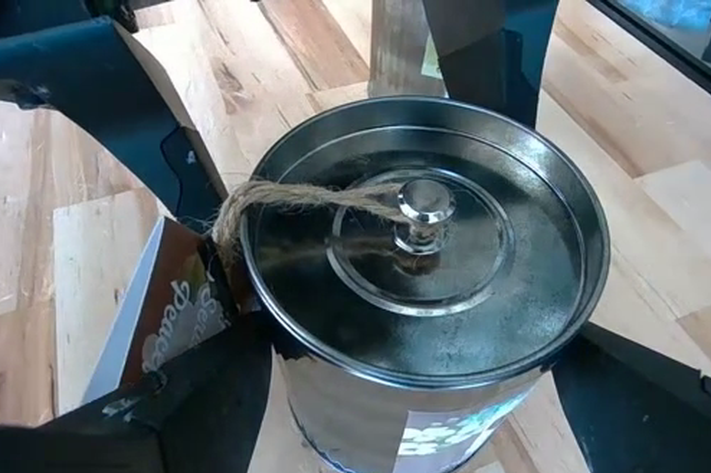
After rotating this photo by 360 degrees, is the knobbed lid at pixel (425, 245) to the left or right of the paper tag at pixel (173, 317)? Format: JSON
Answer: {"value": "right"}
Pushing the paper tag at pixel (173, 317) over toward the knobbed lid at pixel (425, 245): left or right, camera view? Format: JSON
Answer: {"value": "right"}
